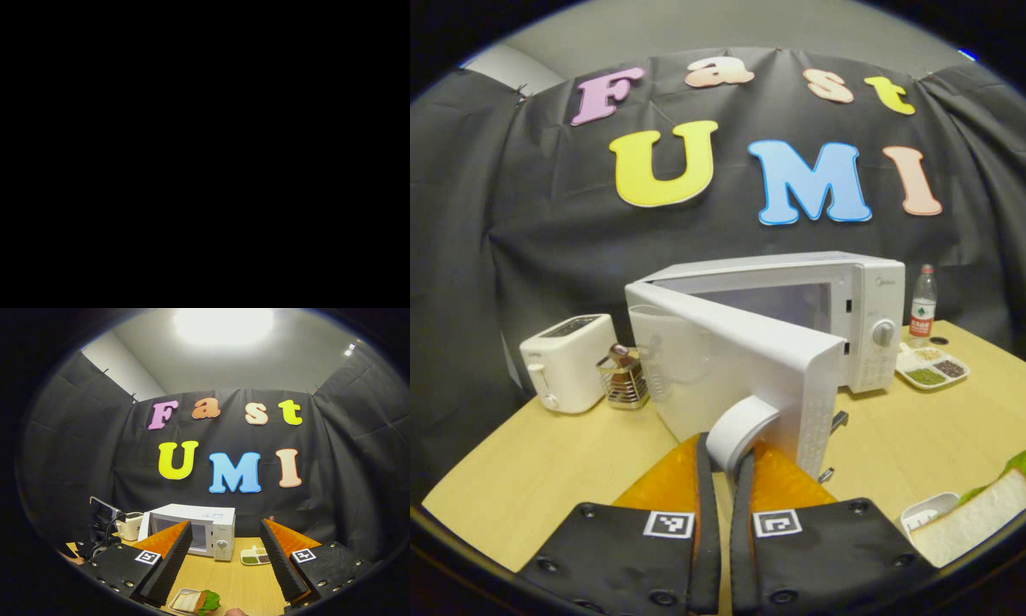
The distance between the lens and the microwave near [210, 523] is 46.9 cm.
The distance from the spot at pixel [107, 442] to the microwave near [210, 523] is 112.1 cm.
Going straight from the spot at pixel [179, 459] to the spot at pixel [309, 395] covers 131.7 cm.
